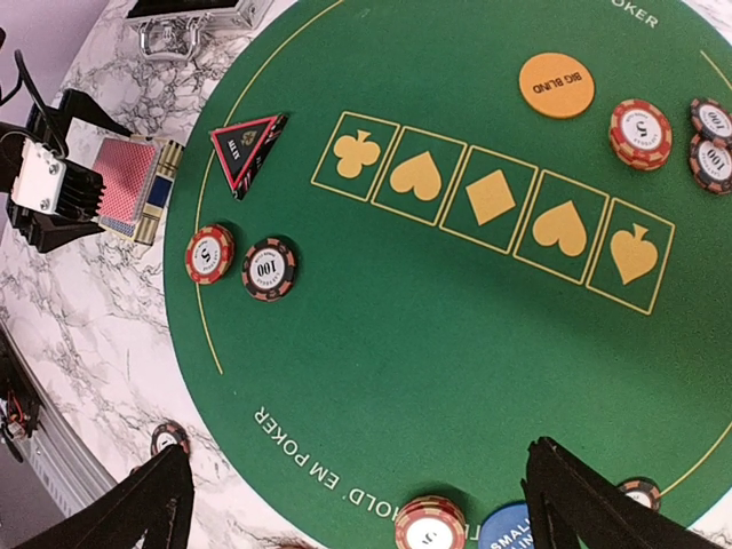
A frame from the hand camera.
The point at (x=551, y=85) — depth in mm?
Close to 206 millimetres.
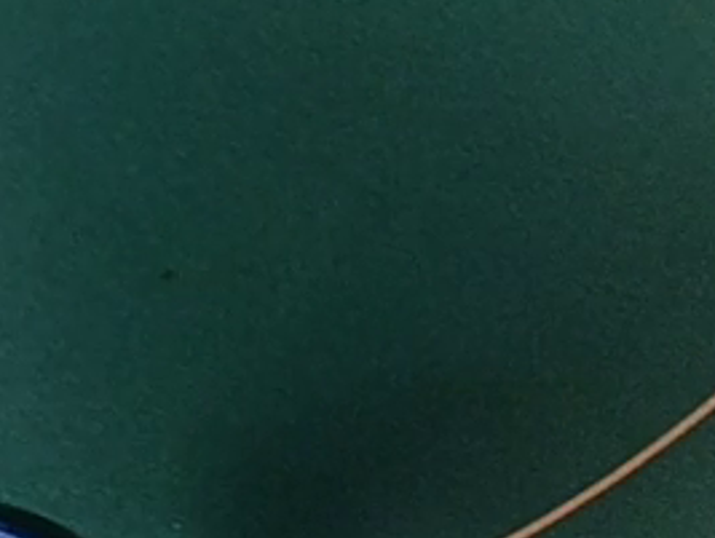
The point at (x=202, y=400) — depth in mm?
Close to 117 millimetres.
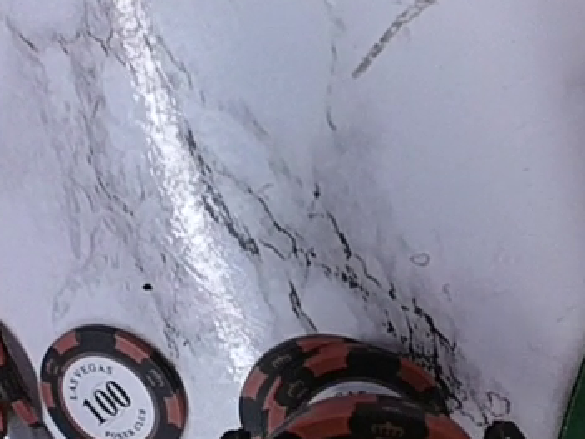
The point at (x=537, y=218) — depth in mm?
Close to 114 millimetres.
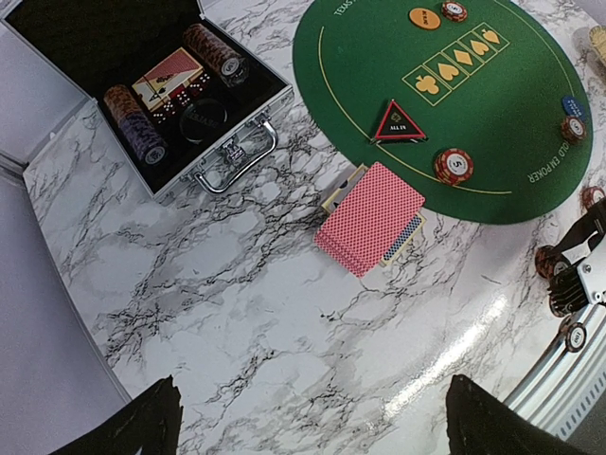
The point at (x=191, y=119) — depth in mm?
Close to 362 millimetres.
